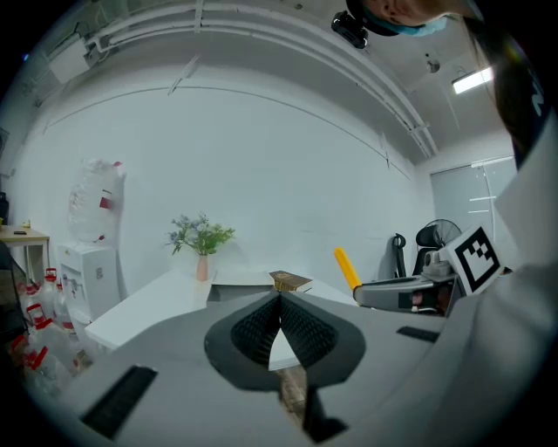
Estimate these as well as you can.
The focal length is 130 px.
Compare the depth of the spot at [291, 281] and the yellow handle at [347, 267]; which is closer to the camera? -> yellow handle
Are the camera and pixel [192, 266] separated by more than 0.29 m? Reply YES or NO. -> YES
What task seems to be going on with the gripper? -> Handling objects at a table
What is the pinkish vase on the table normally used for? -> Holding flowers or plants
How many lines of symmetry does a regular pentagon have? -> A regular pentagon has five lines of symmetry.
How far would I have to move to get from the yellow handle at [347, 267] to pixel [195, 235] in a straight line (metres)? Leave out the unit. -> 0.572
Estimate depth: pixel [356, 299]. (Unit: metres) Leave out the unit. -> 0.148
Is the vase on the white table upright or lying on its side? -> Upright
